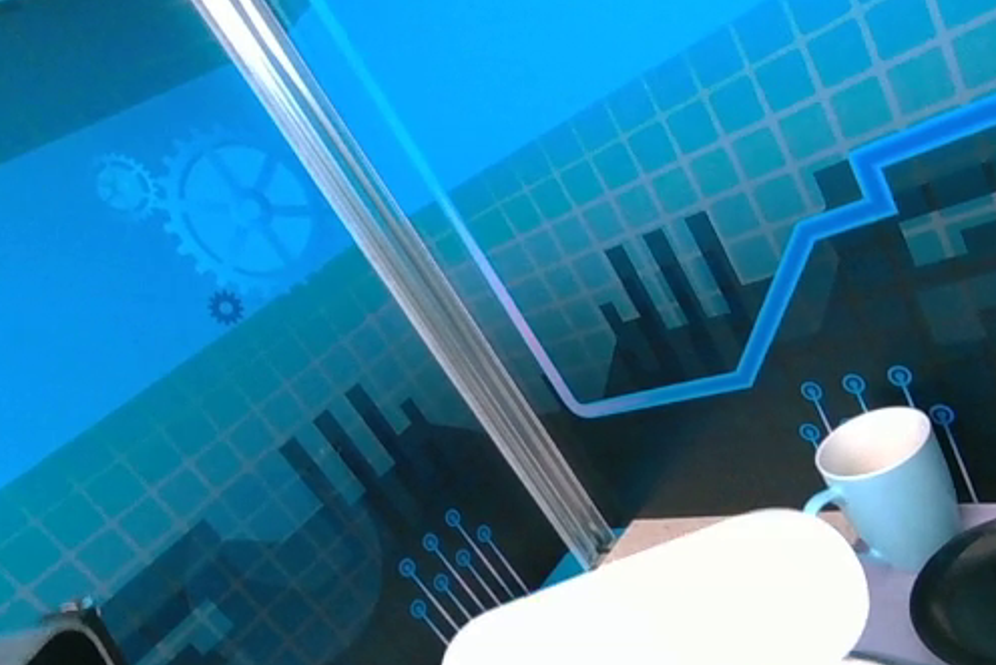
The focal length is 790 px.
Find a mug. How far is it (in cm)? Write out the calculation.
Pixel: (884, 467)
Edges: (828, 436), (958, 531)
Size in pixels = √((958 - 828)² + (531 - 436)²) = 161 px
True size ≈ 11.4 cm
Depth = focal length · true size / size in pixels = 790 · 11.4 / 161 = 55.9 cm
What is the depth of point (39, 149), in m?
0.608
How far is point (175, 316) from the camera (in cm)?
66.3
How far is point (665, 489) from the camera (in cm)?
82.6
